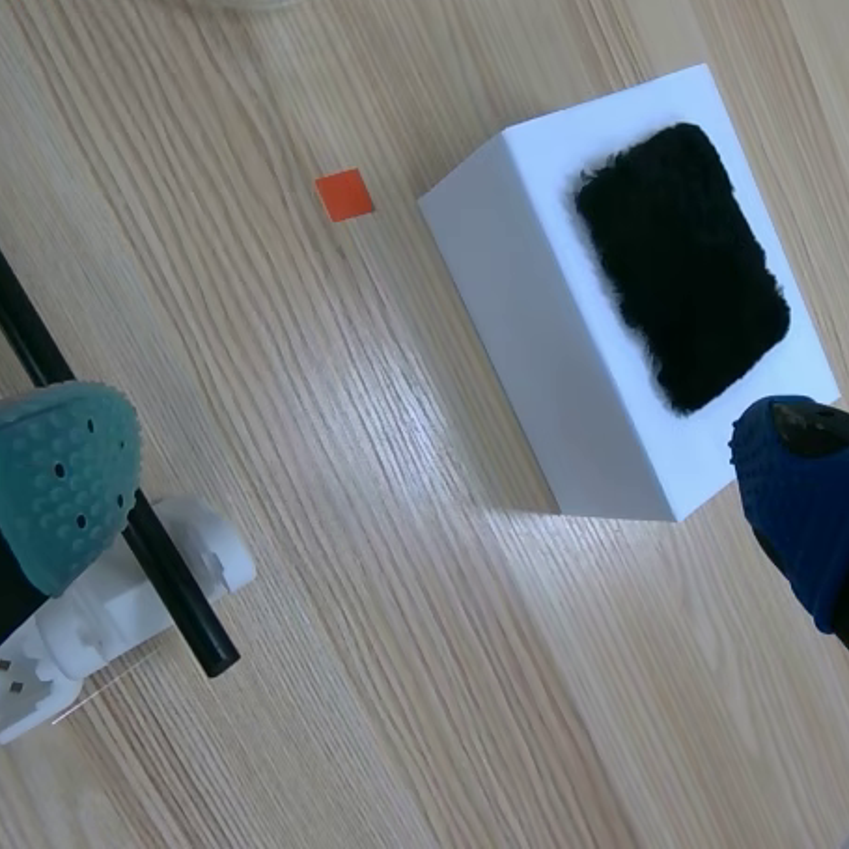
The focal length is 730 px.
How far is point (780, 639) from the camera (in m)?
0.395
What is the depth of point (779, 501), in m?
0.099
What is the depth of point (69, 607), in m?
0.198
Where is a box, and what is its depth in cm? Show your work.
Position in the image: (616, 456)
Edges: (554, 114), (716, 492)
Apparent size = √((716 − 554)² + (492 − 114)²) = 411 px
True size ≈ 15.1 cm
Depth = focal length × true size / apparent size = 730 × 15.1 / 411 = 26.8 cm
